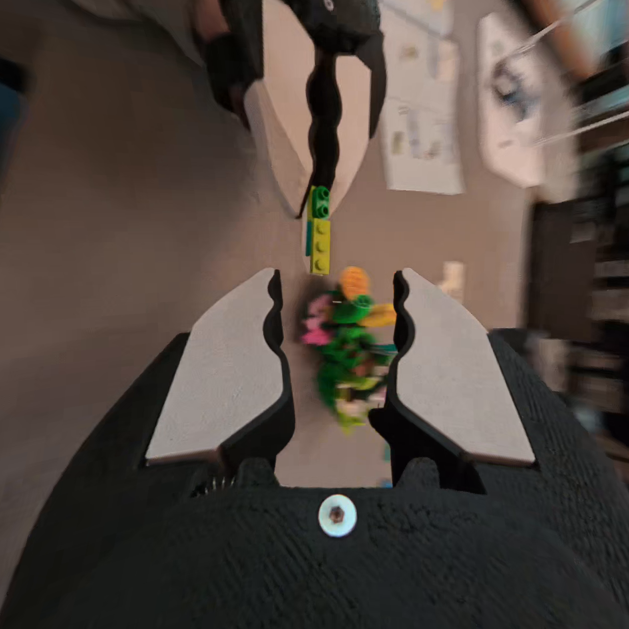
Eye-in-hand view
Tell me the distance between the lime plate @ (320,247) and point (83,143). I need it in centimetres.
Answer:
16.1
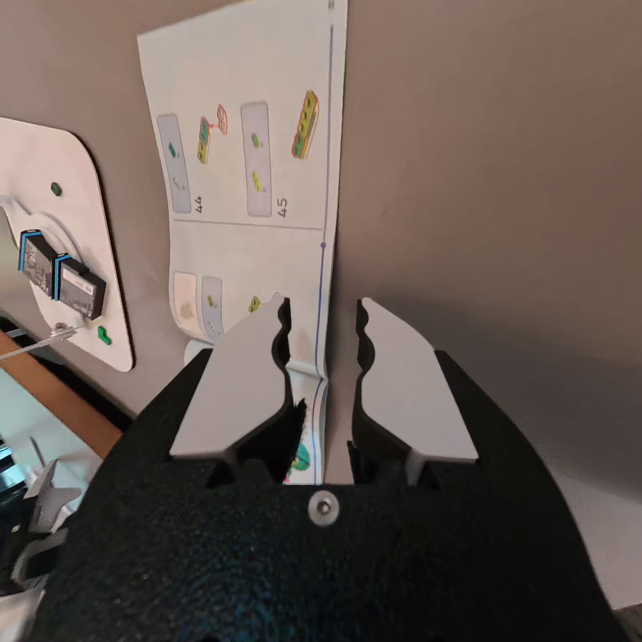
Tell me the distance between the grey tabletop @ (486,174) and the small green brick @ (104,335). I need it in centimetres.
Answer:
35.5
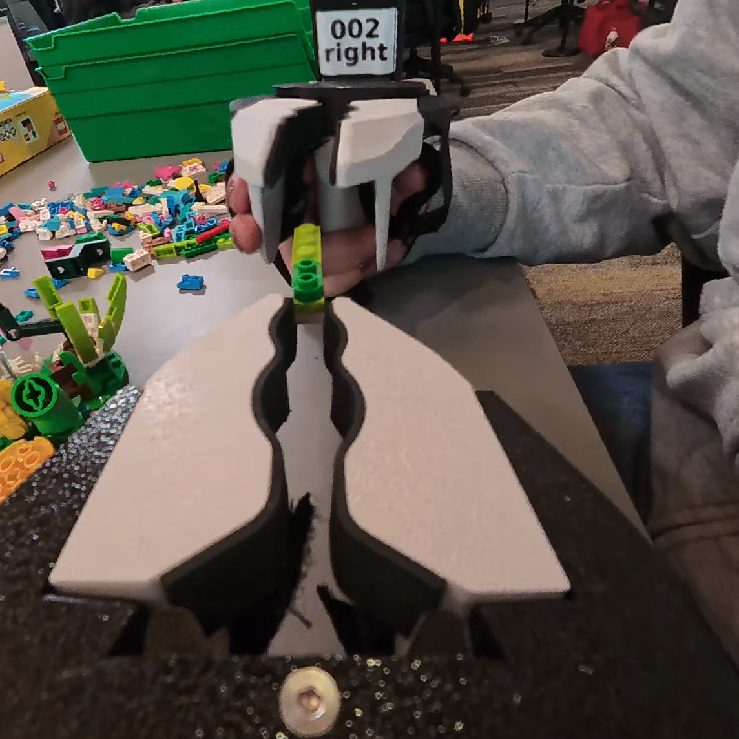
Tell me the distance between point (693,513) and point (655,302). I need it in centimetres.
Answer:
136.7
